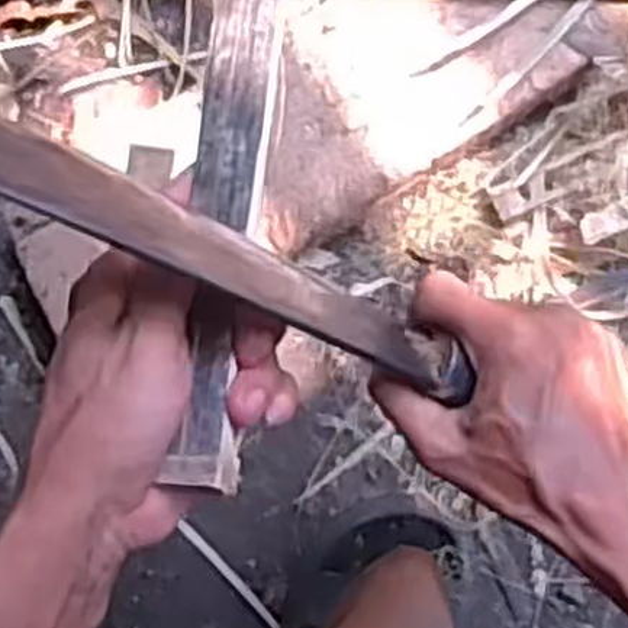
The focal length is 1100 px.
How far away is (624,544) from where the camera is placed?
404 mm

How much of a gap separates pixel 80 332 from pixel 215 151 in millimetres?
92

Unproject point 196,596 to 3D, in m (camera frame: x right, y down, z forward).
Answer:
(-0.075, 0.182, 0.725)

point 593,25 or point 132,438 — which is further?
point 593,25

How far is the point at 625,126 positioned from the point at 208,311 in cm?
33.5

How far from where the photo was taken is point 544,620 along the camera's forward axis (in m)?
0.686

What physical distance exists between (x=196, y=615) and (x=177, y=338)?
36.9 cm

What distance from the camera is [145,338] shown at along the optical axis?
0.395 m

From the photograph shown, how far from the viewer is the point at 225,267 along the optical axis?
373 millimetres

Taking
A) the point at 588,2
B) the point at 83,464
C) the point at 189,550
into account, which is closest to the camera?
the point at 83,464

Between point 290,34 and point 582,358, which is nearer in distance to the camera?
point 582,358

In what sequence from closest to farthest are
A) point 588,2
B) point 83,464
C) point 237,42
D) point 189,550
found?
point 83,464, point 237,42, point 588,2, point 189,550

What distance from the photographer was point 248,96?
43.7 cm

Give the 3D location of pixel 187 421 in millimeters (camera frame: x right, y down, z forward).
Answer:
(-46, 39, 409)

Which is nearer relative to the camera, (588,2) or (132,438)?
(132,438)

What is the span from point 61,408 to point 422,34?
360 millimetres

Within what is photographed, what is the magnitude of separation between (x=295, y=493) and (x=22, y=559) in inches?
12.89

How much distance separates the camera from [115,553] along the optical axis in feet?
1.338

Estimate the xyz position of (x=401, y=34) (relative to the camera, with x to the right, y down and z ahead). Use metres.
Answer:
(0.052, -0.169, 0.654)

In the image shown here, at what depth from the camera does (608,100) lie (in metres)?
0.636

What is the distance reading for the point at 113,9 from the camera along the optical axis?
0.726 meters

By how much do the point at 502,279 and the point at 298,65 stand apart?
0.182m

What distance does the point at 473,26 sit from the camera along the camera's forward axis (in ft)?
2.101
